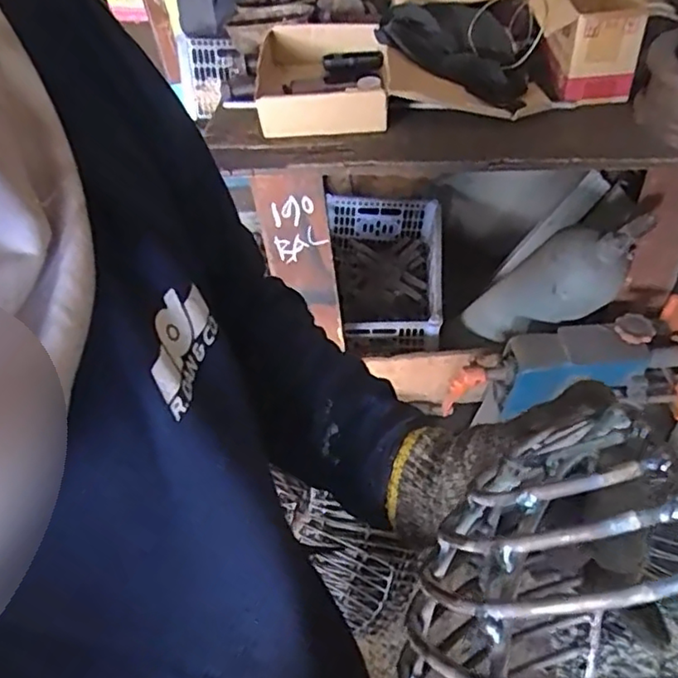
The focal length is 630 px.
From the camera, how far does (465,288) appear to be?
6.542 feet

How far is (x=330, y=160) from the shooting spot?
0.96 meters

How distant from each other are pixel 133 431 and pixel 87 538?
3.8 cm

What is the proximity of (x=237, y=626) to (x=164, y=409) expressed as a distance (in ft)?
0.33

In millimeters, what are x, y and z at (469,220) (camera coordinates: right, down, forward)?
(375, -339, 1799)

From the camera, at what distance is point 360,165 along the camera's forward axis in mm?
940

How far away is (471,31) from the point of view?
41.73 inches

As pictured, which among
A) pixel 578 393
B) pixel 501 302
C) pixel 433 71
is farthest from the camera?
pixel 501 302

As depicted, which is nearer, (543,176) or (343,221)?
(543,176)

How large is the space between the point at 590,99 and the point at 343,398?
2.914 feet

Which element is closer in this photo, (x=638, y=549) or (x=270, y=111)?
(x=638, y=549)

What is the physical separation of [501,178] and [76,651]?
1573mm

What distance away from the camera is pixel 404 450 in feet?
1.20

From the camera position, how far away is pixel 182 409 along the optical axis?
0.24 meters

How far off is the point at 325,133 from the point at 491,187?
2.541 feet

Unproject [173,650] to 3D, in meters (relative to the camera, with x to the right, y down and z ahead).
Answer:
(-0.062, 0.118, 0.237)

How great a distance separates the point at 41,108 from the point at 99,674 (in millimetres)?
186

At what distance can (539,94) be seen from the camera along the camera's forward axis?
102.7cm

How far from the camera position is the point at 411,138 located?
3.341ft

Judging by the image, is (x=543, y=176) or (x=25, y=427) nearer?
(x=25, y=427)

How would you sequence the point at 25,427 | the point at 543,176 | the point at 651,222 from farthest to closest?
the point at 543,176, the point at 651,222, the point at 25,427

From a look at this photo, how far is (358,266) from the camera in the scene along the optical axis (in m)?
1.66

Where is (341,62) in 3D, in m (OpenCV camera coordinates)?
(0.004, -0.502, 1.136)
